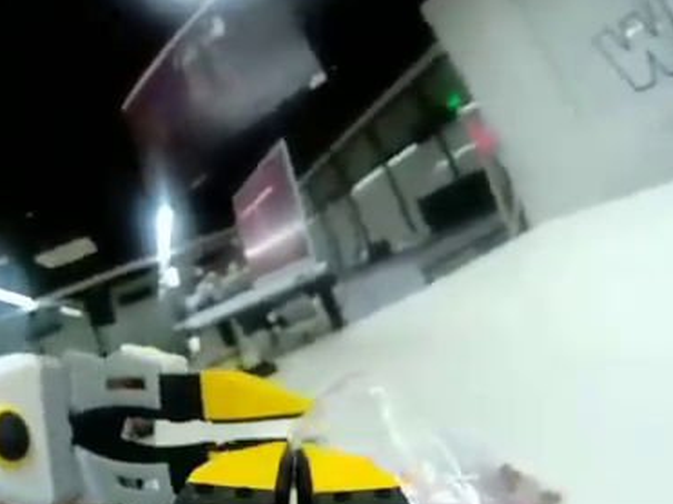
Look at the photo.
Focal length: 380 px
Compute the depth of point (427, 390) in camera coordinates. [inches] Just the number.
12.2
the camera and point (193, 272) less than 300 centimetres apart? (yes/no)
no
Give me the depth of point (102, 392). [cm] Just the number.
15.1
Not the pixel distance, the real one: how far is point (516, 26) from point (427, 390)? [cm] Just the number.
286.0
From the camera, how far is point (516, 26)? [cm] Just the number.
220.8
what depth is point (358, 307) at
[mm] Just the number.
2876
